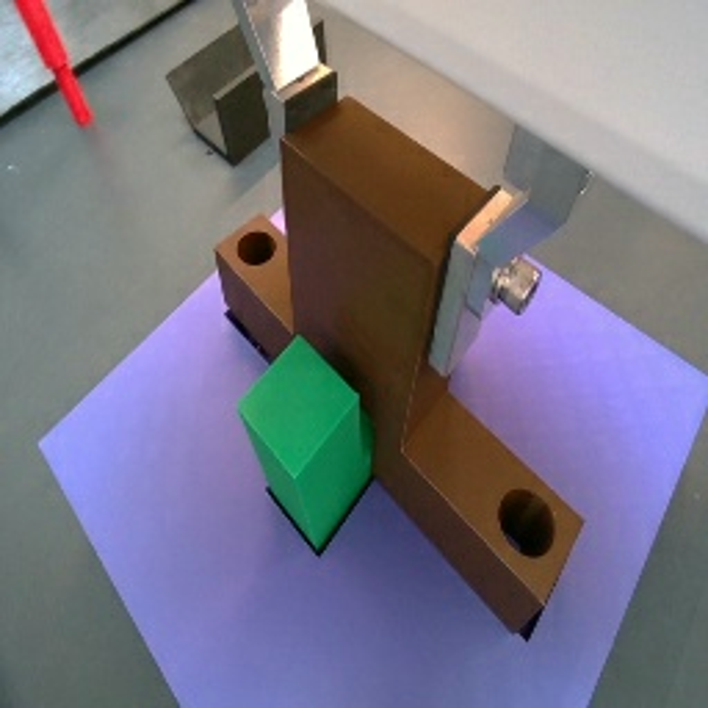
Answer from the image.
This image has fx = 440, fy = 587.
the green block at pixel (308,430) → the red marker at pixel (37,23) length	405 millimetres
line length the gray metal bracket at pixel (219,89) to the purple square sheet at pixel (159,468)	312 millimetres
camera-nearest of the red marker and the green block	the green block
